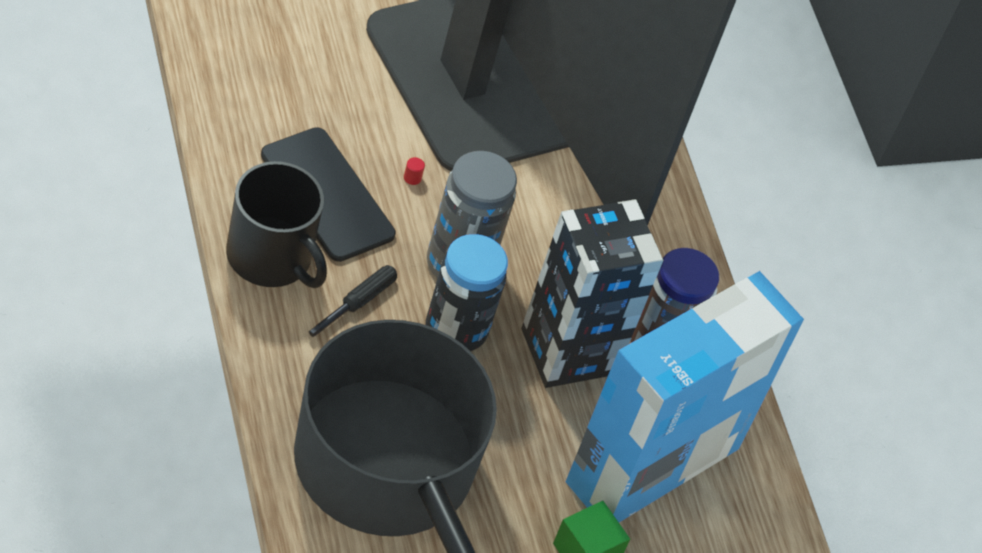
What depth does the camera see the pot seen at [394, 429] at, in metres?

2.21 metres.

Compare pixel [78, 98] with the phone seen at [342, 193]: which one is closer to the camera?

The phone seen at [342, 193].

Could you tell me how far apart the phone seen at [342, 193] and the mug seen at [276, 226] really are, in metres?

0.08 metres.

camera to pixel [745, 329] distance pls
[metres]

2.09 metres.

quick q: the cylinder seen at [413, 170] under 2 metres from the cam? Reply YES or NO.

NO.

what depth is pixel [389, 405] at
[metres]

2.23 metres.

